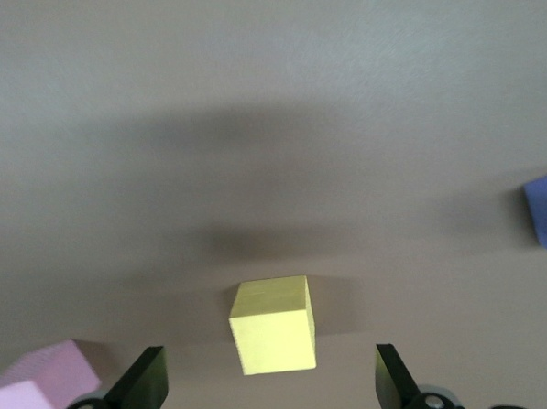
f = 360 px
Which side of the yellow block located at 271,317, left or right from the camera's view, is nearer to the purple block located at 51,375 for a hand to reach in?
Left
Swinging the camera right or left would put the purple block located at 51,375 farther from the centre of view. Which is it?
Right
